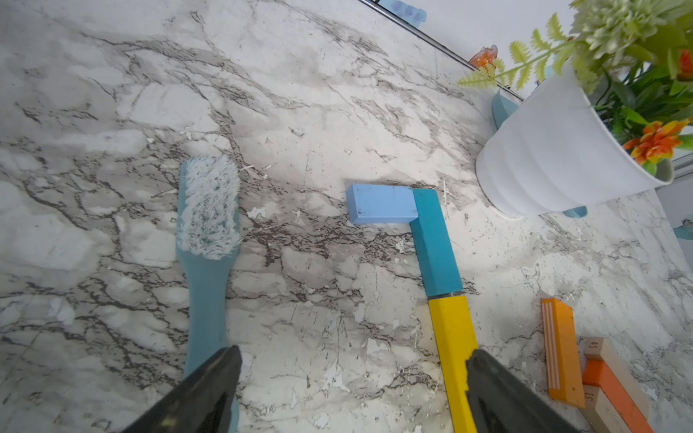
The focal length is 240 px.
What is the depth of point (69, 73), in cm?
16.0
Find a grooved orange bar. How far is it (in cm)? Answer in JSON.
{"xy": [560, 351], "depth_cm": 22.9}
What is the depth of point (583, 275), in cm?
30.8
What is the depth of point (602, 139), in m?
0.180
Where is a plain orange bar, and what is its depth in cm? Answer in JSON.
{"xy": [615, 393], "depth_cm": 24.3}
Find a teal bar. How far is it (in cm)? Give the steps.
Pixel: (437, 262)
Edge pixels: (421, 189), (445, 294)
Apparent size = sqrt((445 - 421)**2 + (294 - 189)**2) = 108 px
Physical size ~ 8.9 cm
Distance = focal length * physical size / apparent size = 240 * 8.9 / 108 = 19.8 cm
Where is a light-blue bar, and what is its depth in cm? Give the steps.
Pixel: (380, 202)
Edge pixels: (381, 185), (382, 223)
Apparent size = sqrt((382 - 381)**2 + (223 - 185)**2) = 38 px
Physical size ~ 3.1 cm
Distance = focal length * physical size / apparent size = 240 * 3.1 / 38 = 19.6 cm
